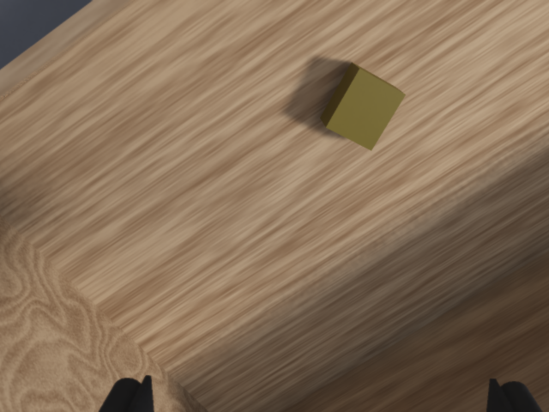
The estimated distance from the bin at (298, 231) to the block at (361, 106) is 6 cm.
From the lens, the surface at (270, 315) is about 24 cm away.
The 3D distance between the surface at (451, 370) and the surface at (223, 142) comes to 13 cm.
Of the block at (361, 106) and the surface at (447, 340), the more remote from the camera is the surface at (447, 340).
